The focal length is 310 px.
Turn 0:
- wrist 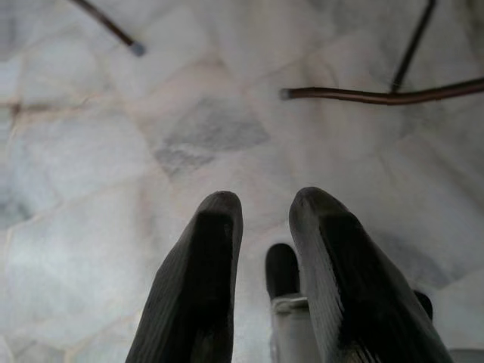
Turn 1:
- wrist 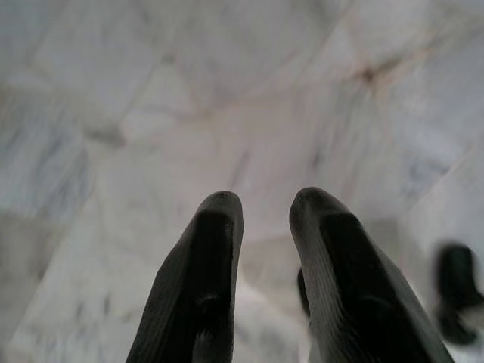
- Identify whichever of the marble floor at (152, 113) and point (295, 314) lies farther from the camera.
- the marble floor at (152, 113)
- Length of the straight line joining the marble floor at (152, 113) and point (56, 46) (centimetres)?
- around 35.3 cm
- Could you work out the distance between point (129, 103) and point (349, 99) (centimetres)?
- around 55.9 cm
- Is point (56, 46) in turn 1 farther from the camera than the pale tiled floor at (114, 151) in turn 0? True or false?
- true
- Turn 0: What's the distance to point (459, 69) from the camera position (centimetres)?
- around 83.7 cm
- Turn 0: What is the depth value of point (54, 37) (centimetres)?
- around 81.0 cm
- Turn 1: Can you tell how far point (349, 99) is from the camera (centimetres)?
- around 69.4 cm
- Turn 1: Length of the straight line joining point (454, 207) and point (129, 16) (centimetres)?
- around 92.2 cm
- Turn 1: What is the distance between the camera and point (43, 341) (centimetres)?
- around 81.5 cm
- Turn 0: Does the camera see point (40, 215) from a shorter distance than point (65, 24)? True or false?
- true
